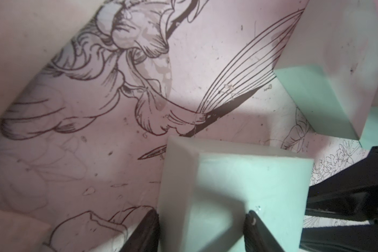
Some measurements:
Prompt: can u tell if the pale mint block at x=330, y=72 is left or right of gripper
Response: right

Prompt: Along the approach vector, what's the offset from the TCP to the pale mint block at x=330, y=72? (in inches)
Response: 2.3

